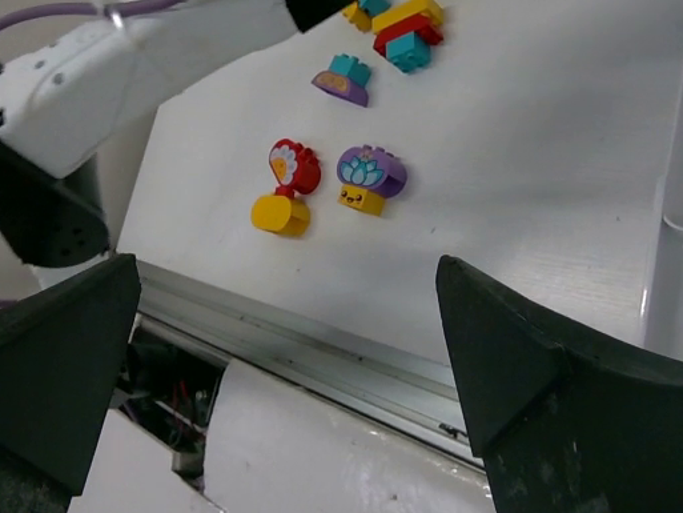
Which way is the yellow brick at <422, 4> from the fingertips, left or right, and how far?
Right 11.5cm.
how far do the fingers have to go forward to get to the yellow brick at <422, 4>
38.7cm.
